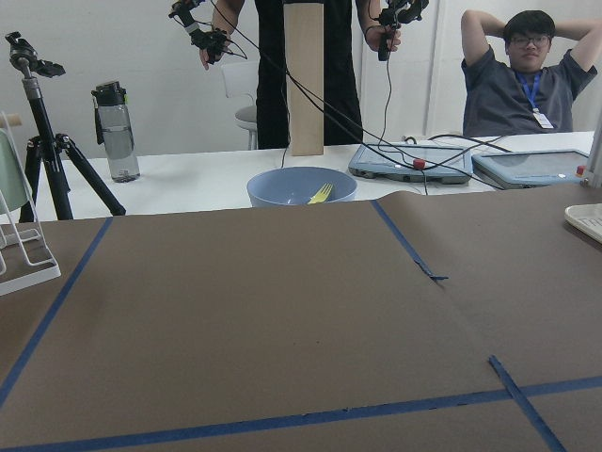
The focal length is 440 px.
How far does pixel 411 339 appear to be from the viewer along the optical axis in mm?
398

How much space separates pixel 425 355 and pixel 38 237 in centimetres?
50.0

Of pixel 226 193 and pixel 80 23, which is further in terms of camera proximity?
pixel 80 23

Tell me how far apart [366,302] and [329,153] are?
2.857ft

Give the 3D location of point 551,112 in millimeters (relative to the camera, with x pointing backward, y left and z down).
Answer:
(-1753, -1004, -466)

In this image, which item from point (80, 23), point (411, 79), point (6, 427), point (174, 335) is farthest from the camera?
point (411, 79)

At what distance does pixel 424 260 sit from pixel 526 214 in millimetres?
219

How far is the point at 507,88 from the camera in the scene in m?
1.82

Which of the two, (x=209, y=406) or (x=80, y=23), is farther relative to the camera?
(x=80, y=23)

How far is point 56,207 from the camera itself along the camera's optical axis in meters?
0.72

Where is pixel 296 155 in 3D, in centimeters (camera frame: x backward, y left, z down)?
(-125.5, 1.4, -20.8)

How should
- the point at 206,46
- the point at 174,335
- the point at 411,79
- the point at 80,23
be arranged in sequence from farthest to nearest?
the point at 411,79 → the point at 80,23 → the point at 206,46 → the point at 174,335

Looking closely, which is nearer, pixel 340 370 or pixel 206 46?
pixel 340 370

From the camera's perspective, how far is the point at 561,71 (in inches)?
72.00

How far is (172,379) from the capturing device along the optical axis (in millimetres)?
359

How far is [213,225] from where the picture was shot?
0.62m

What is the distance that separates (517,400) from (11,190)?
1.792 ft

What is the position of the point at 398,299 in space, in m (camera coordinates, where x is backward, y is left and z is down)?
(-0.452, -0.100, 0.074)

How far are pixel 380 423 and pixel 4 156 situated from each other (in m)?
0.47

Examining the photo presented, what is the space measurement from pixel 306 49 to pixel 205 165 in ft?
1.32

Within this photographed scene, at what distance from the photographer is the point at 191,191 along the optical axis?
3.334 feet

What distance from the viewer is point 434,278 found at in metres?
0.48

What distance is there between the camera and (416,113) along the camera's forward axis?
259.7cm
